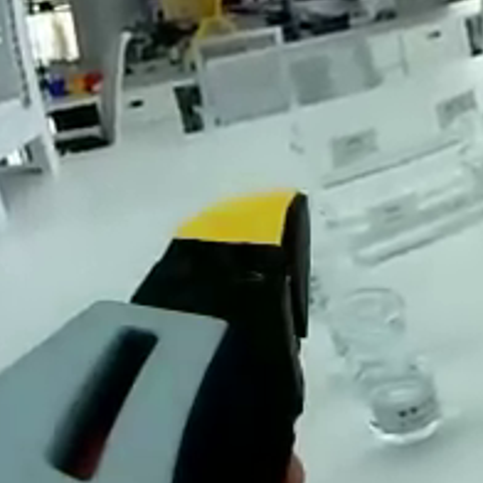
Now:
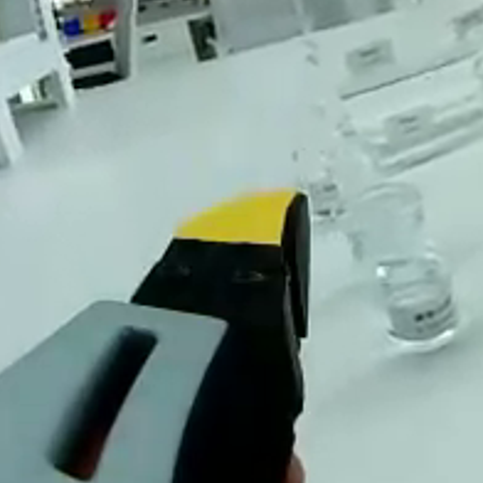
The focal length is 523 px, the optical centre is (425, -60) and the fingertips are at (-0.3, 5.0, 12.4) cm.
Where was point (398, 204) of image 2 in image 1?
[380, 310]
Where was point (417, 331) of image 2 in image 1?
[401, 425]
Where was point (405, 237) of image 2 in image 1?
[387, 342]
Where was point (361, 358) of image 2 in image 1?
[344, 448]
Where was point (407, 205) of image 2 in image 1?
[389, 312]
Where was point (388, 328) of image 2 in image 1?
[371, 421]
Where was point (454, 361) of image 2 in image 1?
[440, 451]
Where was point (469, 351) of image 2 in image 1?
[455, 441]
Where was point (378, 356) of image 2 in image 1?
[361, 446]
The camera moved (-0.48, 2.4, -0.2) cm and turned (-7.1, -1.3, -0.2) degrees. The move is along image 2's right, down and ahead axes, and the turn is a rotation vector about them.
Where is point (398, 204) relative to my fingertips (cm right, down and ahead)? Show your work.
Match in image 1: (380, 310)
Lens distortion: too large to triangulate
Depth ≈ 22.2 cm
Right of the camera ≈ -1.3 cm
Down from the camera ≈ 12.3 cm
From the fingertips = (right, down, depth) - fingertips = (-1.3, 12.3, 22.2) - (-0.3, 5.0, 12.4) = (-1.0, 7.3, 9.8) cm
Between the fingers? no
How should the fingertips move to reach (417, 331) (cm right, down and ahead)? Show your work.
Match in image 1: (401, 425)
Lens distortion: too large to triangulate
Depth ≈ 20.7 cm
Right of the camera ≈ -0.4 cm
Down from the camera ≈ 19.5 cm
From the fingertips = (right, down, depth) - fingertips = (-0.4, 19.5, 20.7) - (-0.3, 5.0, 12.4) = (-0.1, 14.5, 8.3) cm
Between the fingers? no
